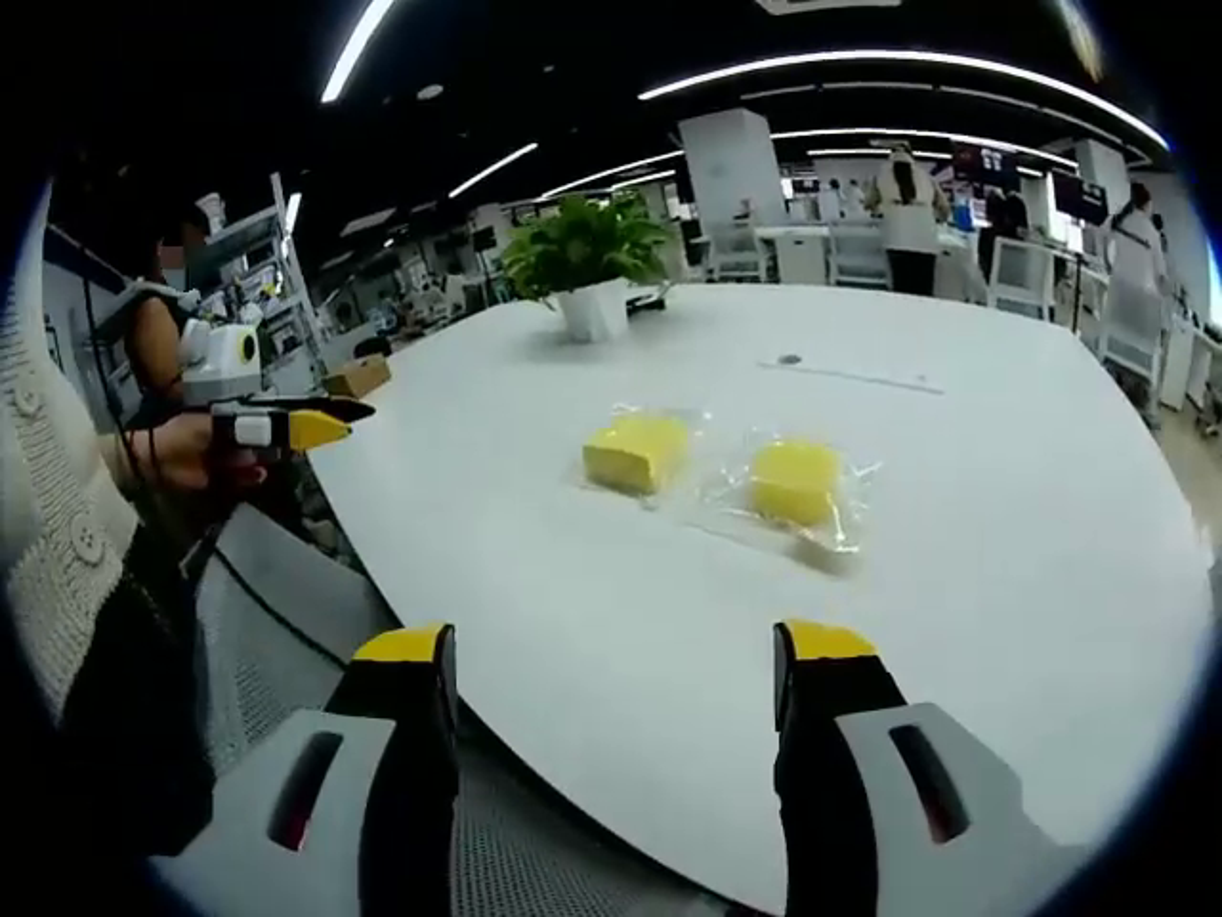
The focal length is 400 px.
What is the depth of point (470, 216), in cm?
536.1
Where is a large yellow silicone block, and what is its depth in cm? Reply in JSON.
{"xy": [634, 457], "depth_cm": 37.9}
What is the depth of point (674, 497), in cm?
37.5
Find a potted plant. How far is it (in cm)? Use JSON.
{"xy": [575, 256], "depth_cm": 72.1}
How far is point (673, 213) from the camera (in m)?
4.986
